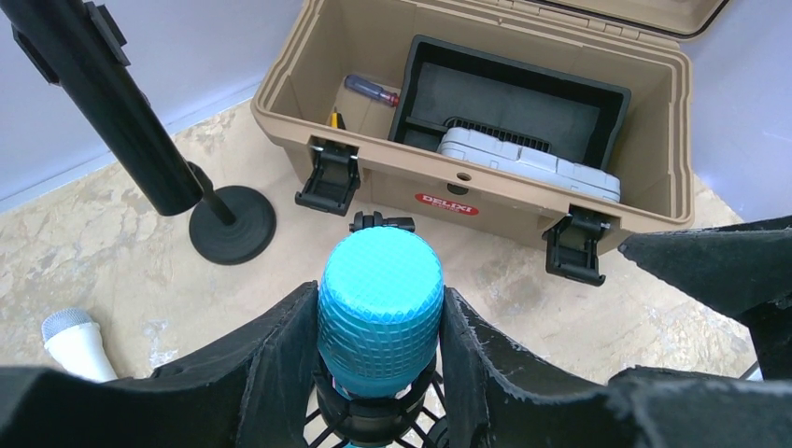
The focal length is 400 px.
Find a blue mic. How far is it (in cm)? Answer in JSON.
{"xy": [380, 289], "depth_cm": 11.8}
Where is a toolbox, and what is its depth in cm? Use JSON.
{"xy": [606, 41], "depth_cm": 45.7}
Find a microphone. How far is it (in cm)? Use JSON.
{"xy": [70, 329], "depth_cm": 43.2}
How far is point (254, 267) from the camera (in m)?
0.514
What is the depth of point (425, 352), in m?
0.130
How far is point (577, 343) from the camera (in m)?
0.503
